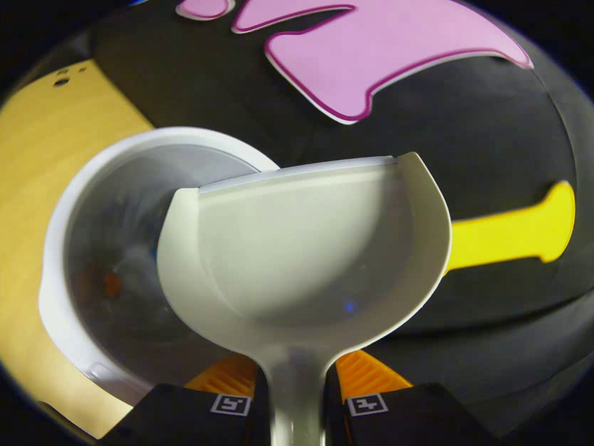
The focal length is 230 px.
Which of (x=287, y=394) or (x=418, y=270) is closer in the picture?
(x=287, y=394)

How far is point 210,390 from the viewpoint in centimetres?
7.0

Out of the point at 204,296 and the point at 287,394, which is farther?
the point at 204,296

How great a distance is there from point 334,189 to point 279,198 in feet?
0.15

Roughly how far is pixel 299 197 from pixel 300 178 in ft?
0.06

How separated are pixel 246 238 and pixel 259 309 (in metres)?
0.07

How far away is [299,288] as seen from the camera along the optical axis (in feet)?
0.54

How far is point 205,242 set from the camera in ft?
0.60

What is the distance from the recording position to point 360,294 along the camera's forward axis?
6.16 inches

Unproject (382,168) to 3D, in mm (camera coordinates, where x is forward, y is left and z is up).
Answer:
(183, -74, 55)

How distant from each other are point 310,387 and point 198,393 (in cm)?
5.5

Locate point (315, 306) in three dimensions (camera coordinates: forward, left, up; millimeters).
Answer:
(156, -14, -69)

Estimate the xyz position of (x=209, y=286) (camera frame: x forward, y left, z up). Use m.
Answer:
(0.169, 0.071, -0.058)

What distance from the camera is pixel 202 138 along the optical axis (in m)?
0.16

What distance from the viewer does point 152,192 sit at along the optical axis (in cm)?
17.6

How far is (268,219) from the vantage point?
185 millimetres

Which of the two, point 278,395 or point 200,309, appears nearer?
point 278,395

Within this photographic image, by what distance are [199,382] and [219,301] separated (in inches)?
3.57

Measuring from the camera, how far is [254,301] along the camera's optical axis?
0.16 m

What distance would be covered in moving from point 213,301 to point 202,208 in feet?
0.30

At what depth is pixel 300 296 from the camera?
16.1 centimetres
